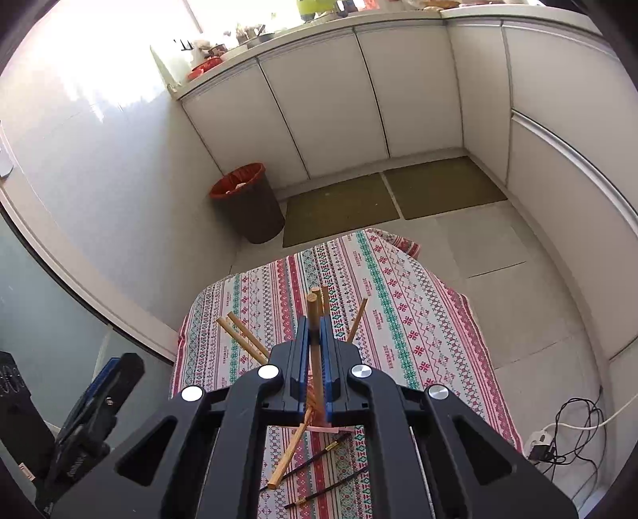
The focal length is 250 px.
What's the z-distance of the spot at pixel (x=449, y=333) from the camera in centimetres? Answer: 34.2cm
What's the z-distance of the spot at pixel (x=349, y=279) from the camera in centimetres? Answer: 47.7cm
What's the z-distance of the spot at pixel (x=413, y=134) from the camera in centimetres? Answer: 95.8cm
What's the z-distance of the spot at pixel (x=266, y=471) from the camera in centimetres? Answer: 28.3cm
What's the z-distance of the spot at pixel (x=400, y=98) from the camera in centimetres? Answer: 82.7cm
